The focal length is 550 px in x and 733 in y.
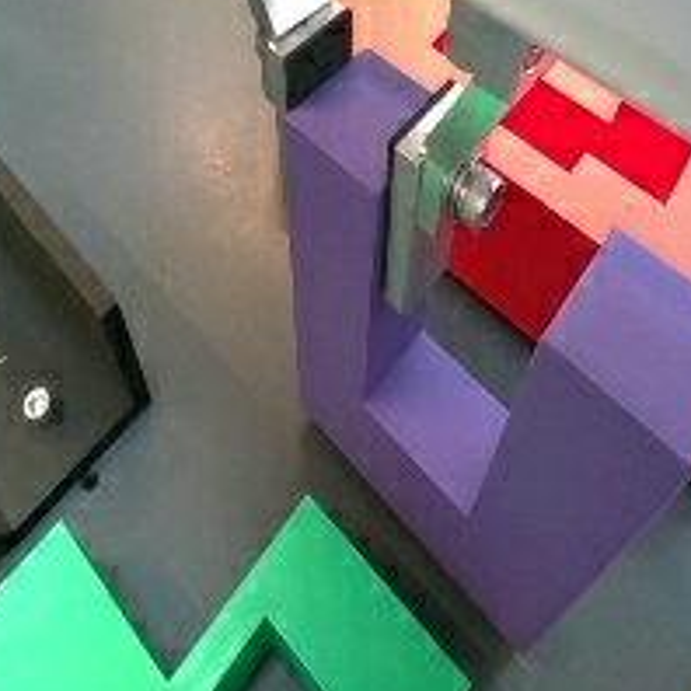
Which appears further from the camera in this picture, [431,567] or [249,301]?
[249,301]

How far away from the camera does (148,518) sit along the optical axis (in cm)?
19.2

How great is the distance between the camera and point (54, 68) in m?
0.293

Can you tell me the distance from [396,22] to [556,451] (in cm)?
16.8

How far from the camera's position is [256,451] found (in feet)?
0.675

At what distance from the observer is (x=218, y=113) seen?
0.284m

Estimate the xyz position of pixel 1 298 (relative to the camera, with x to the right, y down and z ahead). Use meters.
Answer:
(-0.142, -0.015, 0.219)

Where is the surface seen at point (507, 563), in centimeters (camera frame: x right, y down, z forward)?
(4.8, 4.9, 16.4)

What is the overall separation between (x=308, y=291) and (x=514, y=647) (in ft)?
0.361

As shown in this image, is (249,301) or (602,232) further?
(249,301)

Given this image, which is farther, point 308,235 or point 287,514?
point 287,514

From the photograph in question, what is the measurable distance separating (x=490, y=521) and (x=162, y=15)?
28.8cm

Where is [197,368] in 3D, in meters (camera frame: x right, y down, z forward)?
(-0.060, 0.007, 0.219)

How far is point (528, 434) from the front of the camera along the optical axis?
126 millimetres

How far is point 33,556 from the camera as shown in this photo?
0.507ft

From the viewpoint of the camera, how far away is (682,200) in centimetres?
19.8

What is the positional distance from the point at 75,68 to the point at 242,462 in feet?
0.675

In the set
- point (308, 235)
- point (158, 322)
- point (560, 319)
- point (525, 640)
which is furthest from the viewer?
point (158, 322)

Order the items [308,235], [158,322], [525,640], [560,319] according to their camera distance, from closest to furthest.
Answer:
[560,319], [308,235], [525,640], [158,322]

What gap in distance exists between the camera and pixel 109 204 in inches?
9.98

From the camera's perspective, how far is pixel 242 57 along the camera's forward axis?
306 millimetres

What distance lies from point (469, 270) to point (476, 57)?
0.425 feet

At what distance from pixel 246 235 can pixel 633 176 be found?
171mm
